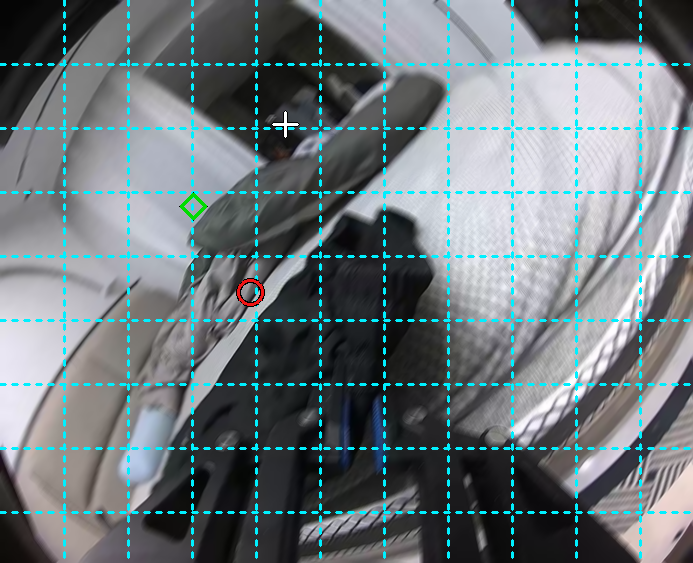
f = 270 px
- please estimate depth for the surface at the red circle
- 2.8 feet
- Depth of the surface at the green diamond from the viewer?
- 5.9 feet
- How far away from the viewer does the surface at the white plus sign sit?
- 10.5 feet
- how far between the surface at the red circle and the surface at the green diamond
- 5.0 feet
